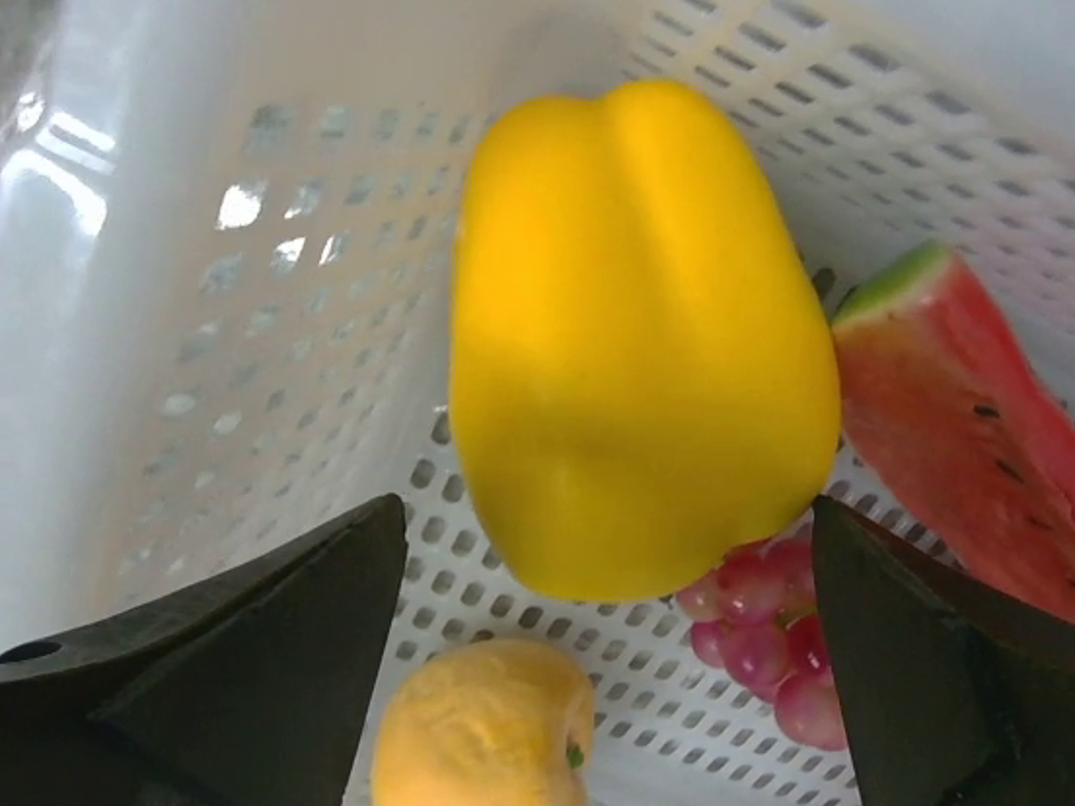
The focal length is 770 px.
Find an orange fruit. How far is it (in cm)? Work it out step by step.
Pixel: (483, 746)
Endpoints: (375, 750), (583, 766)
Size in pixels = √((583 - 375)² + (766 - 750)²) = 209 px
Actual size ≈ 5.5 cm
Depth = focal length × actual size / size in pixels = 770 × 5.5 / 209 = 20.3 cm
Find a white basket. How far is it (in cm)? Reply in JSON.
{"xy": [236, 150], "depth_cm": 8.1}
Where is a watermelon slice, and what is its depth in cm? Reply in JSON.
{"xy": [951, 415], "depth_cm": 13.5}
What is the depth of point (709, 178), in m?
0.130
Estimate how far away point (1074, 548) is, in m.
0.149
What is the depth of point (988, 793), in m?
0.075
